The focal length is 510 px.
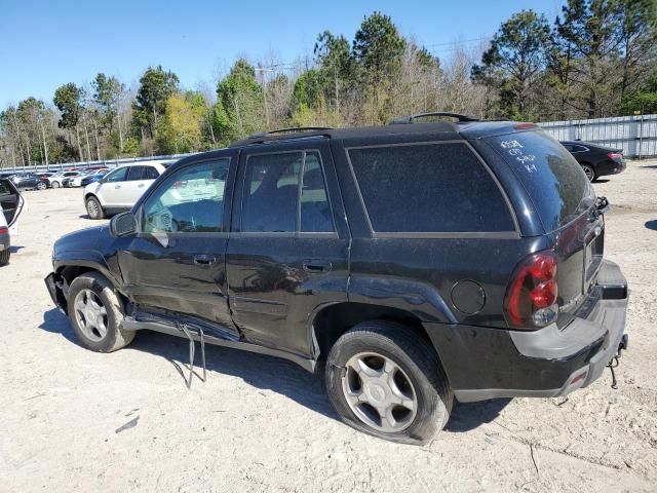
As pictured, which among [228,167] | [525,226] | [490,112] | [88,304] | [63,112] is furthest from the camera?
[63,112]

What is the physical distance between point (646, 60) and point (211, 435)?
4188cm

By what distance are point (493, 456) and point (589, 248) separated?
1.38 meters

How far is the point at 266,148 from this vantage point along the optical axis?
3648 millimetres

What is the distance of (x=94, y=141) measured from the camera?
77938 mm

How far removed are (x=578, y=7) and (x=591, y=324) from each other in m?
41.5

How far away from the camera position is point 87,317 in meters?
4.96

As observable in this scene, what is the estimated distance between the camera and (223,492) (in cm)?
288

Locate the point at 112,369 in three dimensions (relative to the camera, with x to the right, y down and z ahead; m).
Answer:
(-1.94, 1.10, 4.59)

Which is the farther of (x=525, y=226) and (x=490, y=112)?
(x=490, y=112)

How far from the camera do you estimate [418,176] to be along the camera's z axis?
294 cm

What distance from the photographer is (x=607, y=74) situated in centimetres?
3647

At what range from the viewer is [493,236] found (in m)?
2.66

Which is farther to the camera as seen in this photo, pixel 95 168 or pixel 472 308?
pixel 95 168

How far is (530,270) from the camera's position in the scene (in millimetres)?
2561

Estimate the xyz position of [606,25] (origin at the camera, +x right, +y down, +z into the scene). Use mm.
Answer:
(19563, -15585, 36125)

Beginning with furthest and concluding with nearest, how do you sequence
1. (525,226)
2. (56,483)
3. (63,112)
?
(63,112) > (56,483) > (525,226)

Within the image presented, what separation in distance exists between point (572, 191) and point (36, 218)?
742 inches

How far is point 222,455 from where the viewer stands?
10.6ft

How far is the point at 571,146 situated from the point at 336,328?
16.3 metres

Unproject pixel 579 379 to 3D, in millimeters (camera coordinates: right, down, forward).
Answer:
(1335, 707, 2727)

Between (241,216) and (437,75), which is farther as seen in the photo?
(437,75)

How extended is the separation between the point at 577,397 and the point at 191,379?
292 centimetres
